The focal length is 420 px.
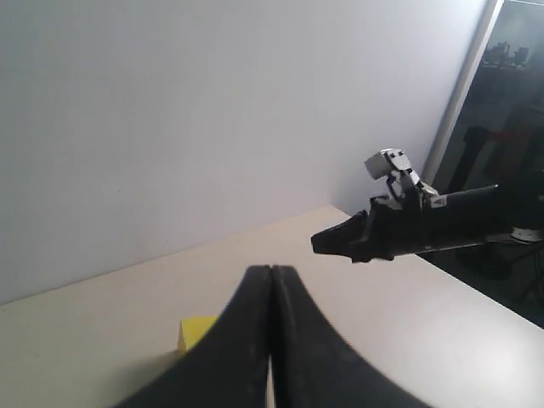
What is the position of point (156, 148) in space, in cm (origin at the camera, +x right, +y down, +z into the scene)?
(-19.4, -6.2, 71.6)

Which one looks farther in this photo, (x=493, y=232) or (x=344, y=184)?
(x=344, y=184)

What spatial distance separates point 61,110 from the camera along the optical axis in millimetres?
585

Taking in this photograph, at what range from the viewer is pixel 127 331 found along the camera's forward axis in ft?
2.104

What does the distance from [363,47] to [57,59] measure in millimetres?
664

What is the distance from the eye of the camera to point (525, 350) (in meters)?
0.774

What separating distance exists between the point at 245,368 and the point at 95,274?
29.53 inches

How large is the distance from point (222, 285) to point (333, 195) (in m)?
0.502

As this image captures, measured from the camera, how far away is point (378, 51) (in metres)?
1.018

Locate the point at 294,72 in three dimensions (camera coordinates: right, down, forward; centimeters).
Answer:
(4.9, -22.9, 85.6)

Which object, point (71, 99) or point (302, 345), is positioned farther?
point (71, 99)

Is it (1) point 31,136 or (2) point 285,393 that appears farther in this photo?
(1) point 31,136

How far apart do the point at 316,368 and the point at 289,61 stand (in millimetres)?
813

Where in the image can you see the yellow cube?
[197, 330]

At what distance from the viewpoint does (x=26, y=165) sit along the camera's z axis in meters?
0.586

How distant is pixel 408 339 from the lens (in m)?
0.742

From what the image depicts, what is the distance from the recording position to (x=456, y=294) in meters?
0.901

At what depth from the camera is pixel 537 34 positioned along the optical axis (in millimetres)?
1953
